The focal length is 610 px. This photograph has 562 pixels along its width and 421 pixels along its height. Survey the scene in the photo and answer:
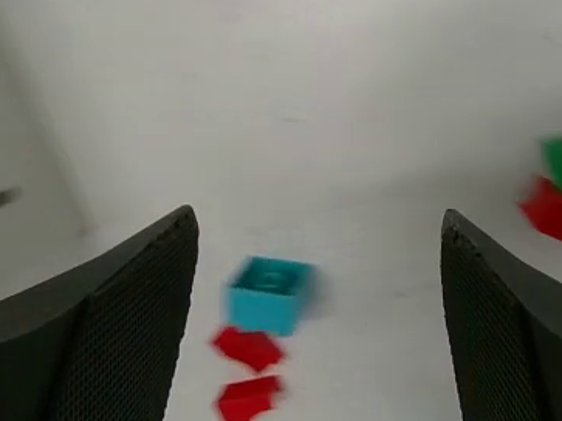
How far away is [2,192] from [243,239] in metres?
0.109

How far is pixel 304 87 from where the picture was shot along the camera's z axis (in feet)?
0.847

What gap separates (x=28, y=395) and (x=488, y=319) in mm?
67

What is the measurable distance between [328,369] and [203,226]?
0.311 ft

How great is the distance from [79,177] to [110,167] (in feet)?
0.063

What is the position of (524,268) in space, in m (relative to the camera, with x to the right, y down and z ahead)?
(0.043, 0.010, 0.104)

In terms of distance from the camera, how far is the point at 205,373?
0.336m

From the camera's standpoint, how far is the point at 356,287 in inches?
11.33

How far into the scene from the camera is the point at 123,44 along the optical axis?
0.911 ft

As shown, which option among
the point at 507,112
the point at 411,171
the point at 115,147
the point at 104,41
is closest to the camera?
the point at 507,112

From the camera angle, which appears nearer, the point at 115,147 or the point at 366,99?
the point at 366,99

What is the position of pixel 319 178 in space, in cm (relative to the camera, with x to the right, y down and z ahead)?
(1.8, -1.4, 27.2)

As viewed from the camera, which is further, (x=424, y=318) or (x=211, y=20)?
(x=424, y=318)

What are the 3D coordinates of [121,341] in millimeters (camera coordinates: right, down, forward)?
(-26, 21, 104)

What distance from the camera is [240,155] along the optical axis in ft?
0.919

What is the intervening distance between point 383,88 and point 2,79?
0.180 m

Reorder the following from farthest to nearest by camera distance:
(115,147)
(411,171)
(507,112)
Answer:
(115,147) → (411,171) → (507,112)

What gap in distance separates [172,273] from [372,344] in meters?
0.185

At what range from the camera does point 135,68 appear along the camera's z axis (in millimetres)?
281

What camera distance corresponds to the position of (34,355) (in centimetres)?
7.6

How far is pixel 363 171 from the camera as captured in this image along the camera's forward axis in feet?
0.868

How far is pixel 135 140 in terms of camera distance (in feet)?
0.966

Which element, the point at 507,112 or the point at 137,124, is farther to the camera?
the point at 137,124
